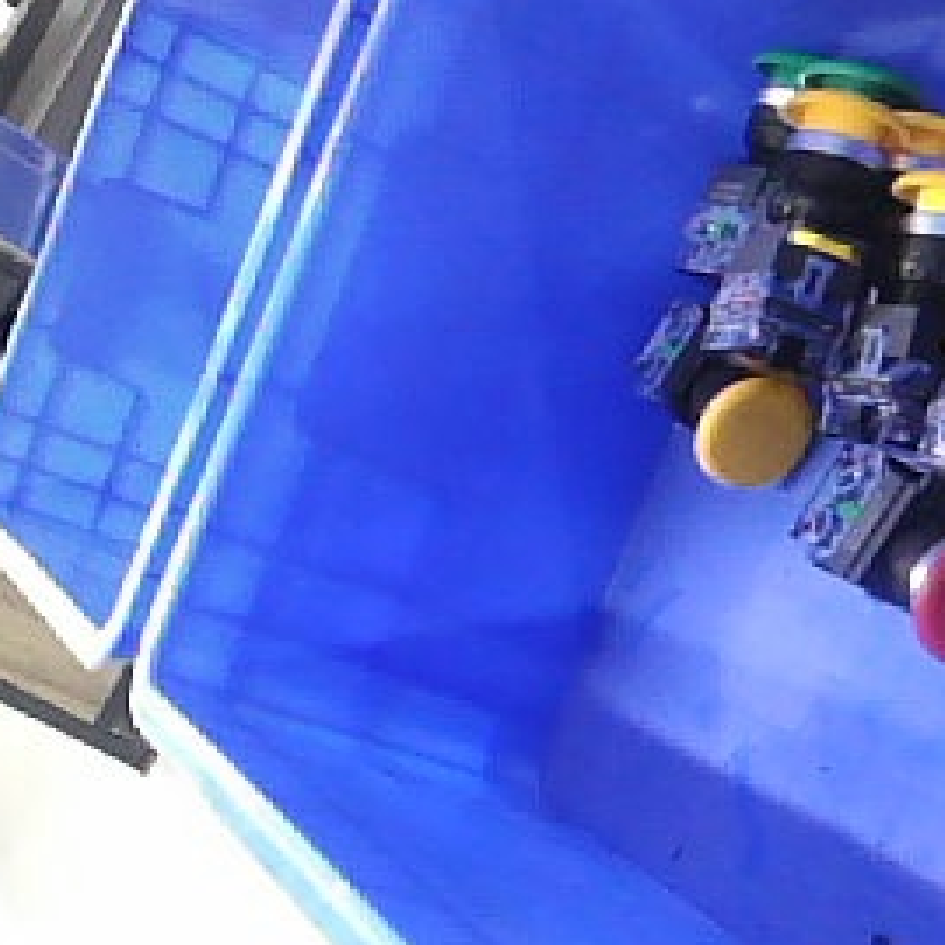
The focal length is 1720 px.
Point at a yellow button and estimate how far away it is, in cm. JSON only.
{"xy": [754, 428], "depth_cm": 55.1}
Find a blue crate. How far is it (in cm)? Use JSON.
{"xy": [201, 138], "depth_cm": 98.8}
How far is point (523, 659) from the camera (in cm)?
63.3
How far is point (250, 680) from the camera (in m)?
0.598
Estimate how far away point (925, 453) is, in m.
0.467
